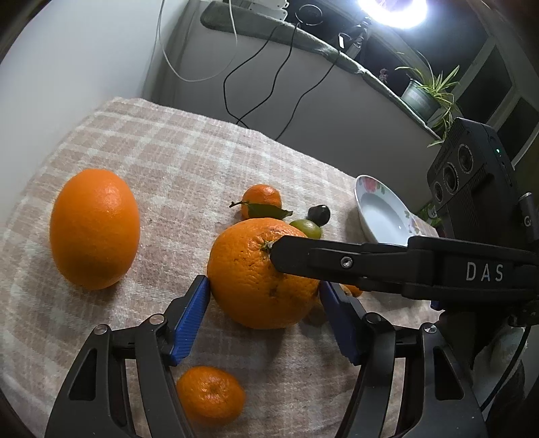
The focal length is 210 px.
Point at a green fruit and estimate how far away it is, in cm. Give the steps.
Location: (313, 231)
Endpoints: (296, 220), (321, 236)
Size in the image = sqrt((321 - 296)^2 + (236 - 220)^2) = 30 px
Physical size ≈ 2.7 cm
Distance from the camera = focal length * physical size / size in the image = 210 * 2.7 / 30 = 18.9 cm
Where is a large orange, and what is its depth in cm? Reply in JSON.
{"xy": [94, 231], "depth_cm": 7.9}
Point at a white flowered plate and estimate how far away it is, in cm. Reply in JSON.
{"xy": [386, 221], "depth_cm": 30.9}
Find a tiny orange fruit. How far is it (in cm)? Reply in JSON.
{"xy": [212, 397], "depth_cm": 7.6}
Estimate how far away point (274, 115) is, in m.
0.523
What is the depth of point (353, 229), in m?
0.262
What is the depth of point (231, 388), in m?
0.085
